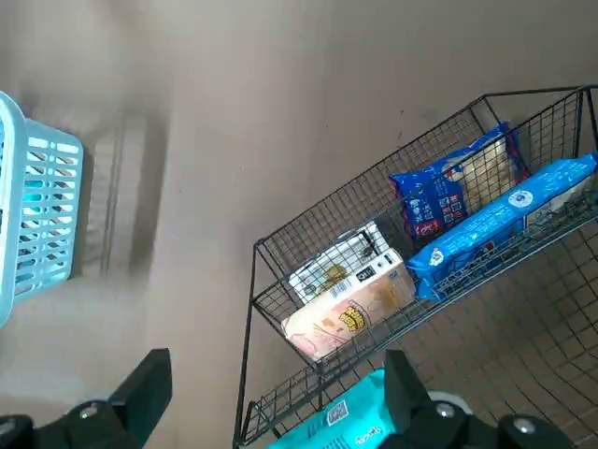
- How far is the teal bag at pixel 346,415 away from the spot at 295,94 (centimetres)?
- 49.1 centimetres
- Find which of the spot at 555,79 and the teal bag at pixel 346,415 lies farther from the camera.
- the spot at 555,79
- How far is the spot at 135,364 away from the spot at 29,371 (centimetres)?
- 20.2 centimetres
